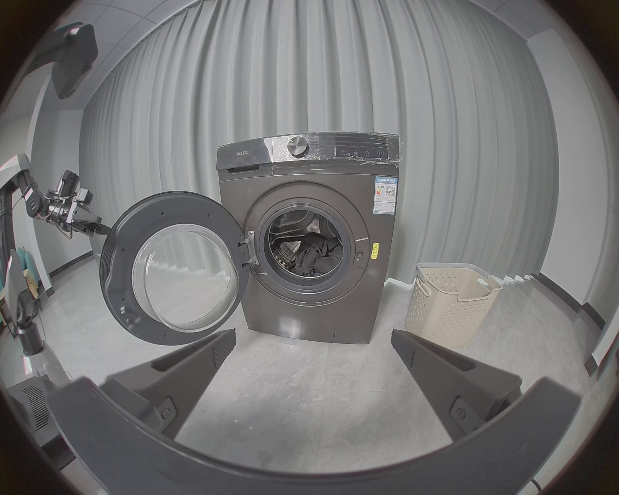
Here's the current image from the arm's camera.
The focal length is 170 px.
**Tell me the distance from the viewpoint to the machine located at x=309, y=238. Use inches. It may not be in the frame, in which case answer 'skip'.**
31.0 inches

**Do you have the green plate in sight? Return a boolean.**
false

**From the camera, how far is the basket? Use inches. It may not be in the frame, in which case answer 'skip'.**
18.8 inches

